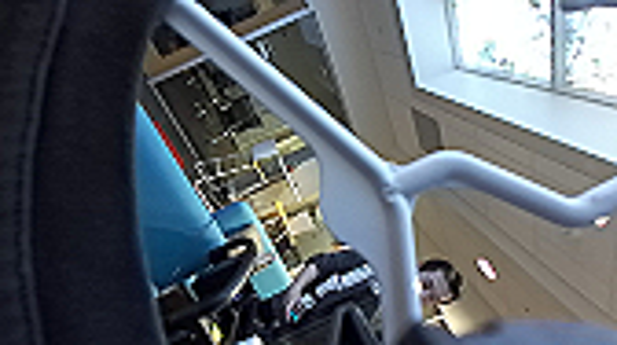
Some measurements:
The distance from the camera to the sofa at (174,207) comes out to 4.1 feet.
The estimated depth of the surface at (189,229) from the camera is 4.2 feet.
Along the camera's viewing axis, the surface at (174,203) is 4.0 feet out.
Seen from the camera, the surface at (218,247) lies at a depth of 4.3 feet.
